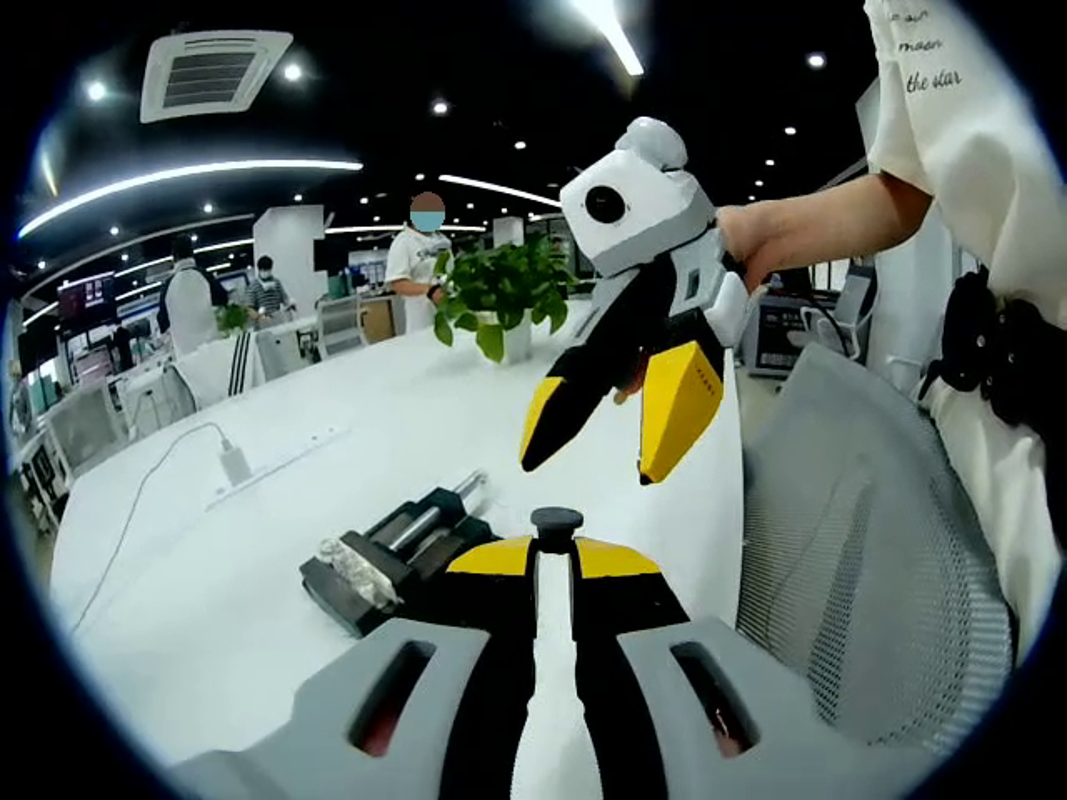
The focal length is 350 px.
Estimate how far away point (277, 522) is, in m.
0.292
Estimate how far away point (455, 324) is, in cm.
76.3
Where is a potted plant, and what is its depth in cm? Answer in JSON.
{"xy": [509, 287], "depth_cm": 72.6}
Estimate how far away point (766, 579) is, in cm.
20.8
